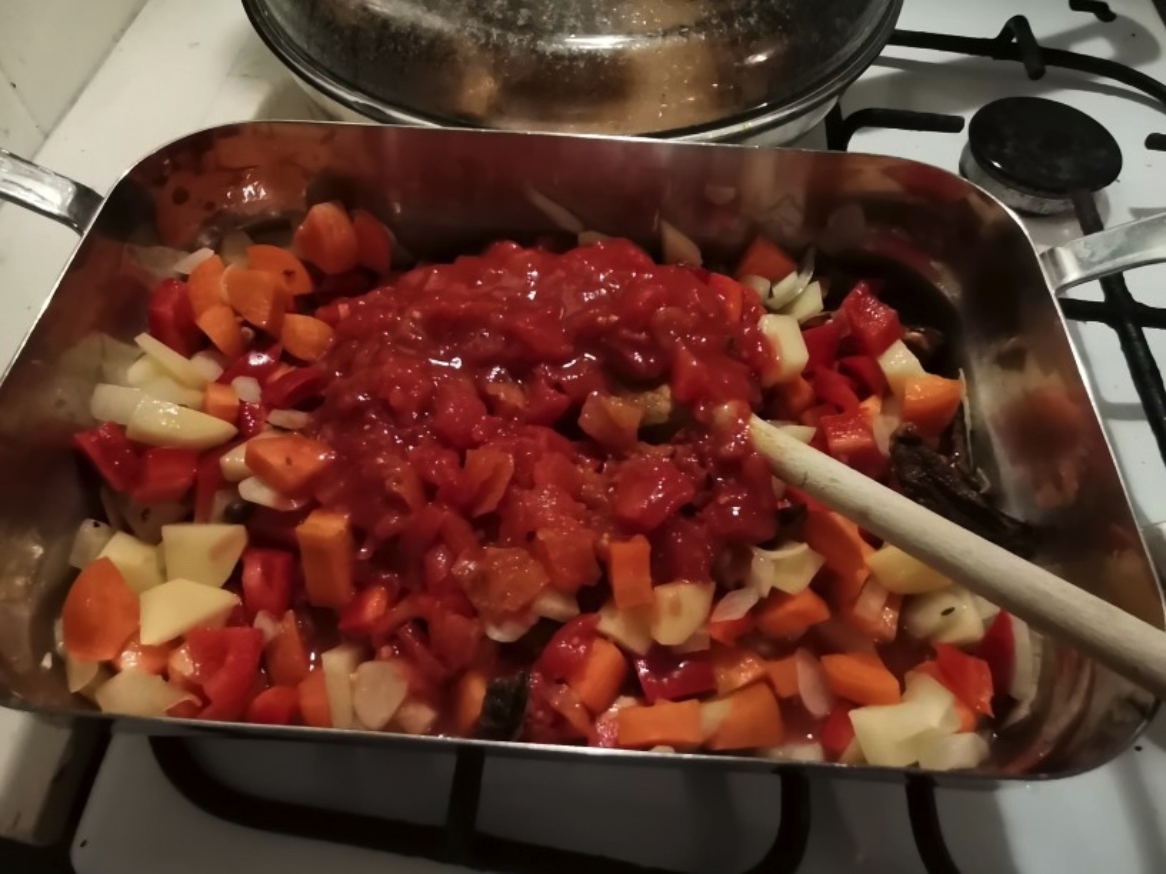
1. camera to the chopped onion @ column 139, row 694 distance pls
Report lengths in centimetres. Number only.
41.4
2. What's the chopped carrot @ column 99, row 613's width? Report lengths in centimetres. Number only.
2.2
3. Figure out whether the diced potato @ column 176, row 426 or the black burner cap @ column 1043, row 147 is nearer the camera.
diced potato
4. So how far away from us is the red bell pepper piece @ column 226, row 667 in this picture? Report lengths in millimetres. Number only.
422
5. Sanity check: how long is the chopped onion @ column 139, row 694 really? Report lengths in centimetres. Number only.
3.0
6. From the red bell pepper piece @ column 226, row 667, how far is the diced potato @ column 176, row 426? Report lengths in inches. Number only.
3.3
